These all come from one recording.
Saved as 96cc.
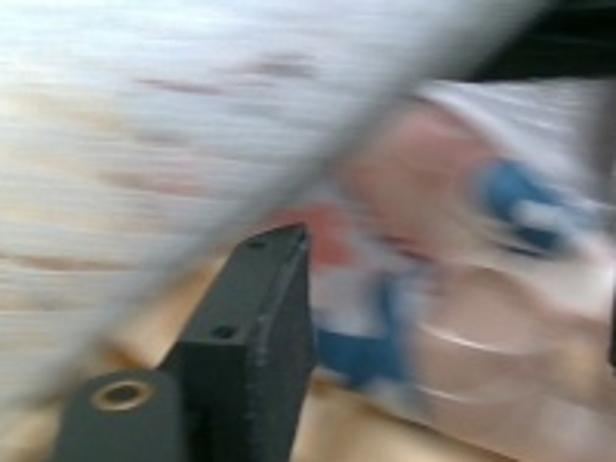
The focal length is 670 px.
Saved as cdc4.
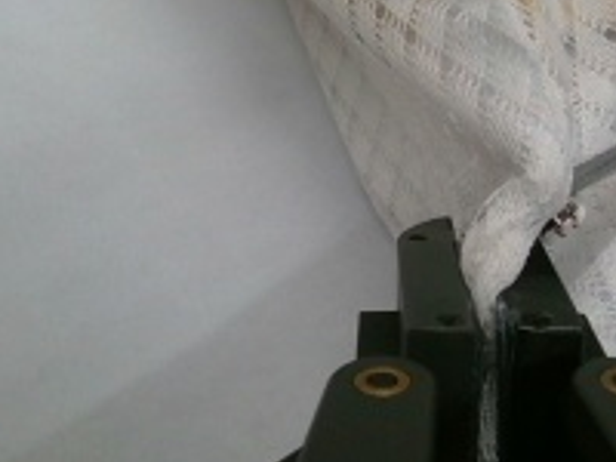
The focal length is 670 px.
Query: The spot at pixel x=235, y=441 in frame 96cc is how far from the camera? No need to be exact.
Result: 7 cm.
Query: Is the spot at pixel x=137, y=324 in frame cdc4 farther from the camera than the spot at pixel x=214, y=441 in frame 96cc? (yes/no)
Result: Yes.
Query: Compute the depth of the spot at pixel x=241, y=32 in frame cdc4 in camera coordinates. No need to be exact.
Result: 14 cm.
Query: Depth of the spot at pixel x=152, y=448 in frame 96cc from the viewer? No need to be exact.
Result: 6 cm.
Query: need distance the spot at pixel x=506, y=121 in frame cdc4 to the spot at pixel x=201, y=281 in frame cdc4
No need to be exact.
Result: 6 cm.
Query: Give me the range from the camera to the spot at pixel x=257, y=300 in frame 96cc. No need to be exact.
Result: 8 cm.
